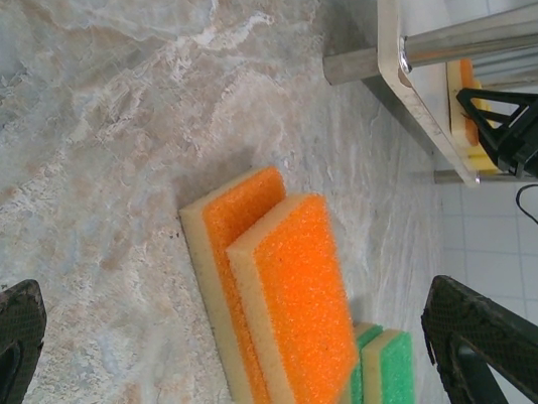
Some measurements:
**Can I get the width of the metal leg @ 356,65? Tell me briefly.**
I'd estimate 2.3 cm.

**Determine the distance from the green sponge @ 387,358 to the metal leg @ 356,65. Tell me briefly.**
~23.3 cm

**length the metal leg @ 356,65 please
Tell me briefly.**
My estimate is 4.5 cm.

